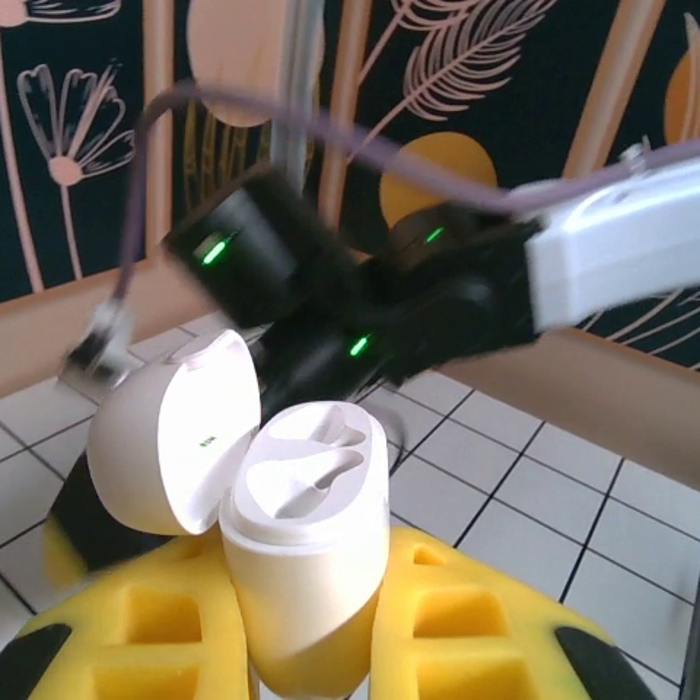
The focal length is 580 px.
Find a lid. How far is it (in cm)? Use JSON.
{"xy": [169, 436], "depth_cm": 7.3}
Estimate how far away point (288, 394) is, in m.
0.28
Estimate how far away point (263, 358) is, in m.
0.29
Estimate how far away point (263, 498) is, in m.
0.07
